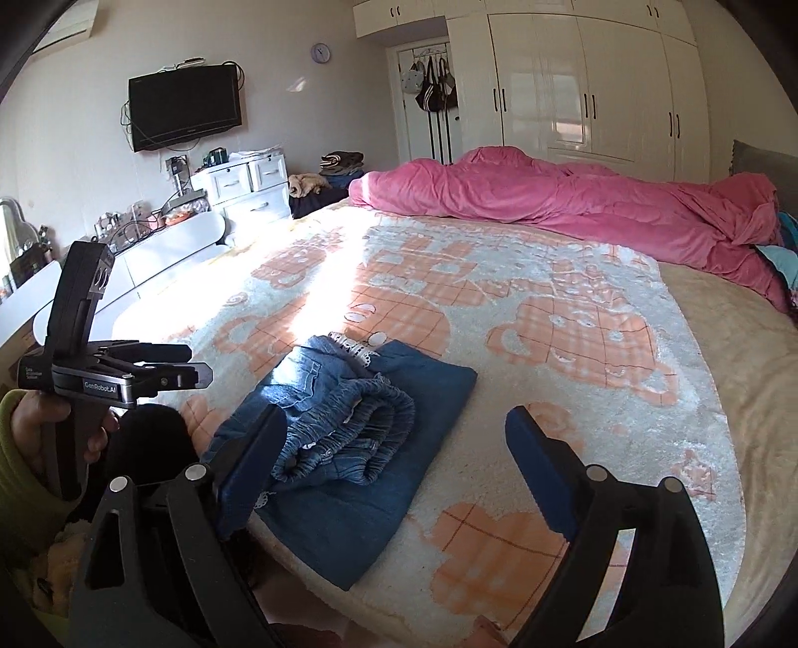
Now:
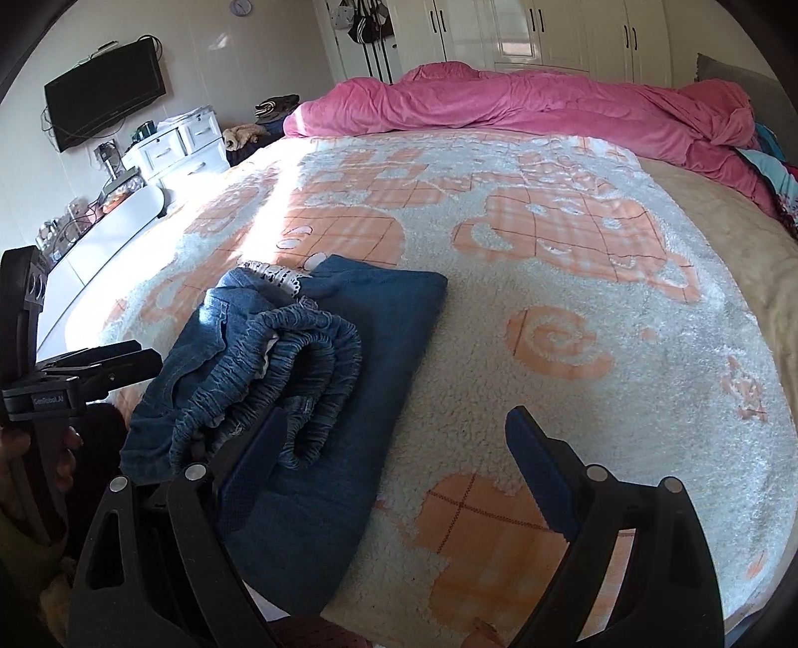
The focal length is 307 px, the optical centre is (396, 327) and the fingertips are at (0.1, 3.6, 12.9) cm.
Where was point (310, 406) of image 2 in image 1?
[376, 446]
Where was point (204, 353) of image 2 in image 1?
[294, 396]
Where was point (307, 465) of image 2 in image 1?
[368, 483]
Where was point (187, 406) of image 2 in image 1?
[291, 431]
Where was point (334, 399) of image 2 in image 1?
[392, 444]
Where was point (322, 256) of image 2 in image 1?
[383, 336]
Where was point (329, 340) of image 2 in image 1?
[393, 406]
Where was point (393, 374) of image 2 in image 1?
[432, 434]
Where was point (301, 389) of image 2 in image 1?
[370, 434]
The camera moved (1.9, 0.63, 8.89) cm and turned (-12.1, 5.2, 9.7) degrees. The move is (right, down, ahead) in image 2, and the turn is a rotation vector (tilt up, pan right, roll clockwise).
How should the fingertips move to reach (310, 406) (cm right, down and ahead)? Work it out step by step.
In image 1: (376, 446)
Lens distortion: too large to triangulate
Estimated depth ≈ 14.8 cm
Right of the camera ≈ -4.4 cm
Down from the camera ≈ 4.0 cm
From the fingertips = (right, down, depth) − fingertips = (-4.4, 4.0, 14.8) − (0.1, 3.6, 12.9) = (-4.5, 0.4, 1.9) cm
Between the fingers? no
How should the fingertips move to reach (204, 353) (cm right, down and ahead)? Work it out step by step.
In image 1: (294, 396)
Lens distortion: too large to triangulate
Estimated depth ≈ 17.1 cm
Right of the camera ≈ -12.5 cm
Down from the camera ≈ 1.7 cm
From the fingertips = (right, down, depth) − fingertips = (-12.5, 1.7, 17.1) − (0.1, 3.6, 12.9) = (-12.6, -1.9, 4.2) cm
Between the fingers? no
